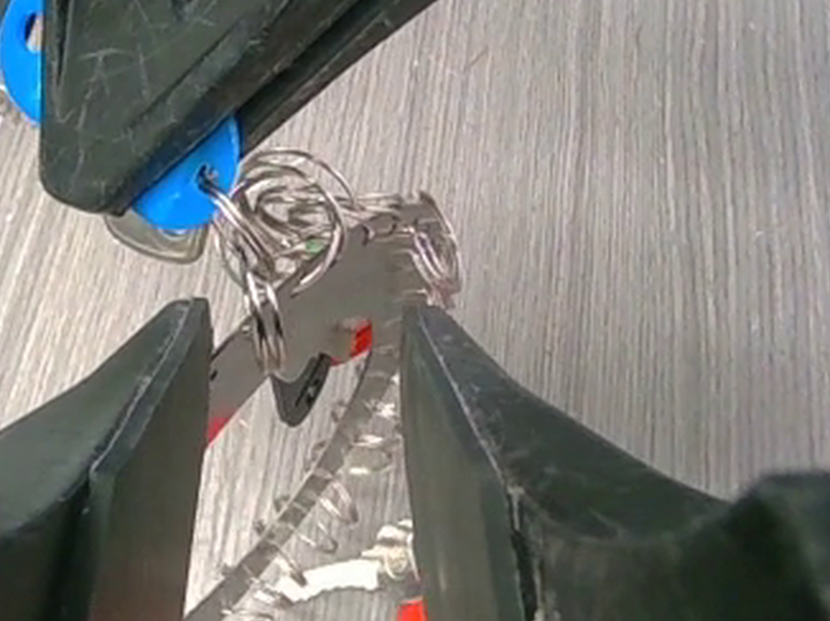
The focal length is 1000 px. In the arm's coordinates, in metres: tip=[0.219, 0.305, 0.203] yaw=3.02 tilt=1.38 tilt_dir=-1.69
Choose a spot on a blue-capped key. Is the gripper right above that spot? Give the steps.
Blue-capped key: pixel (184, 189)
Where the gripper would land: (304, 347)
Gap right in the picture ~ -0.015 m
Gap up in the picture ~ 0.011 m
Picture right, in the arm's axes = (cos(yaw), sin(yaw)) = (cos(3.02), sin(3.02)) = (-0.993, 0.121)
Picture up, in the arm's axes = (-sin(yaw), cos(yaw)) = (-0.121, -0.993)
Move = gap right * picture right + gap up * picture up = -0.015 * (-0.993, 0.121) + 0.011 * (-0.121, -0.993) = (0.014, -0.013) m
Target = tip + move = (0.219, 0.305) + (0.014, -0.013) = (0.233, 0.292) m
Distance to move = sqrt(0.014**2 + (-0.013)**2) = 0.019 m
Lined up (within 0.02 m)? 0.019 < 0.02, so yes
